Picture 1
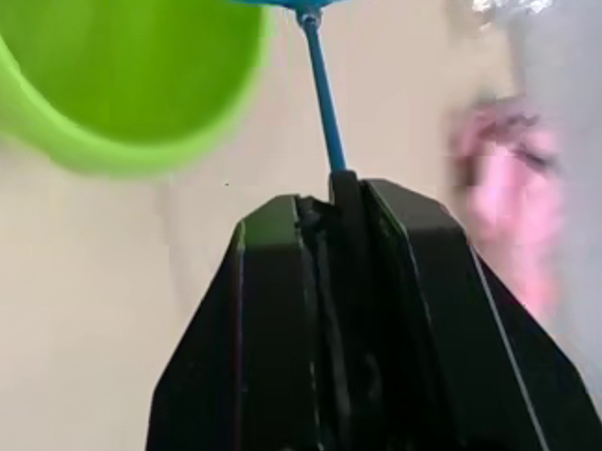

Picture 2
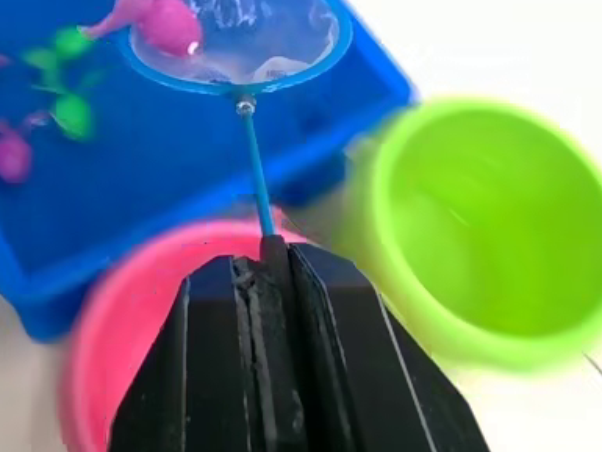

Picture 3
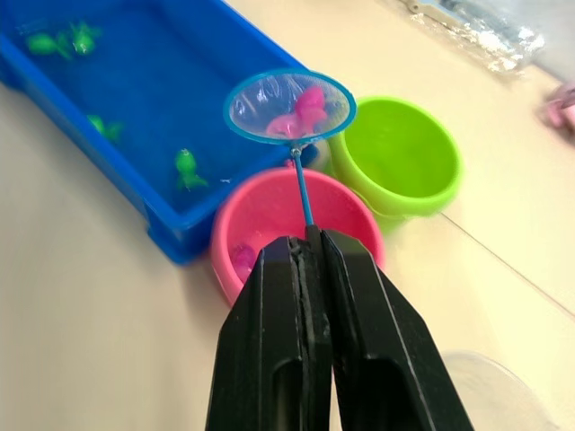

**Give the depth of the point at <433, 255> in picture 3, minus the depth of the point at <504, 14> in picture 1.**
-23.0 cm.

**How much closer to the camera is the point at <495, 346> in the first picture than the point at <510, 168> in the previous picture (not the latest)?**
22.4 cm.

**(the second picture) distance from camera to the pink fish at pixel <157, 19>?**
21.0 cm.

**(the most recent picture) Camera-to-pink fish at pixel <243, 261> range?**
27.1 cm.

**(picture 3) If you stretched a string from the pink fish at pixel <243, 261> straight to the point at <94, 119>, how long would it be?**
18.9 cm.

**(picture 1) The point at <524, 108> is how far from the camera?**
61.5 cm.

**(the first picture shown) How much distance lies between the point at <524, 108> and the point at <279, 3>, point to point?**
47.9 cm.

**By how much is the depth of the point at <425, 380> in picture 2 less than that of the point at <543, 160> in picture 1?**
53.3 cm.

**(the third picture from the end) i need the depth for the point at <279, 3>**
18.0 cm.

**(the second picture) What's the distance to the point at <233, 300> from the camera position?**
7.3 cm.

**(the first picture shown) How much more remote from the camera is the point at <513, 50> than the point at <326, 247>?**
51.5 cm.

